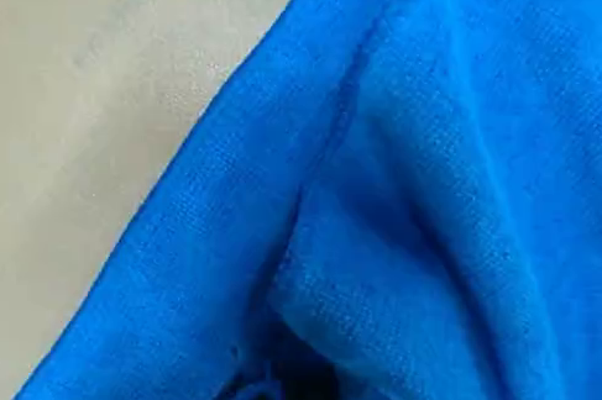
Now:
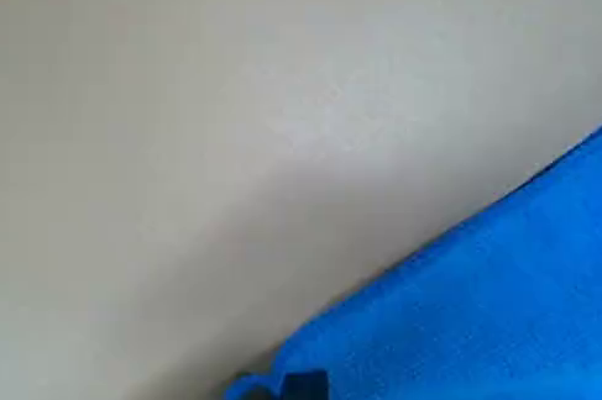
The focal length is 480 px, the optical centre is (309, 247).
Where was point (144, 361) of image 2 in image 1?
out of view
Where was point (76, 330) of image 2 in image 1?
out of view
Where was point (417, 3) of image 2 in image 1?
out of view
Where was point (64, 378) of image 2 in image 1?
out of view
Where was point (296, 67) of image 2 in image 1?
out of view
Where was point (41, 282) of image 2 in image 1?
out of view
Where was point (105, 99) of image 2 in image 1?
out of view
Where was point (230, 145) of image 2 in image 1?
out of view
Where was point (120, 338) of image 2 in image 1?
out of view
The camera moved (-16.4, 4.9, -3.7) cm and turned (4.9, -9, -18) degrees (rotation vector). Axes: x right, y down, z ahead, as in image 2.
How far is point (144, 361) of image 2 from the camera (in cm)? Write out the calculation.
Match in image 1: out of view, so can't triangulate
Depth ≈ 23.3 cm
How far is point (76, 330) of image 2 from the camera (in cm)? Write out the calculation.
Match in image 1: out of view, so can't triangulate
Depth ≈ 23.4 cm
